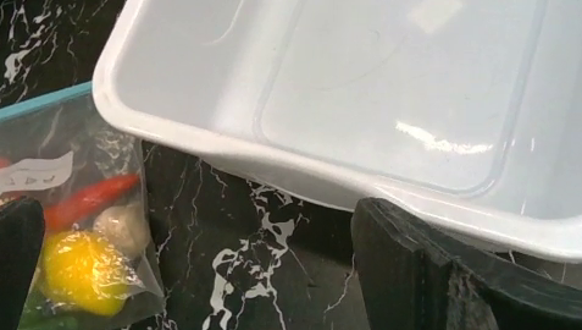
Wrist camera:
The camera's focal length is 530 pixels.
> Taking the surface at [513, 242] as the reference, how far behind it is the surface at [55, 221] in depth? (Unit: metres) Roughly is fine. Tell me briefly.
By about 0.16 m.
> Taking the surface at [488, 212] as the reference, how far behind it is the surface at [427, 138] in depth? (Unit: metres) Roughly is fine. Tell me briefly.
By about 0.16 m.
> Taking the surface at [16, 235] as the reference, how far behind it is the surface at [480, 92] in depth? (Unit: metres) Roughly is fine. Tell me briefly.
By about 0.30 m.
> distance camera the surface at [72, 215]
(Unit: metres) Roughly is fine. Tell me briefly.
I'd estimate 0.40 m.
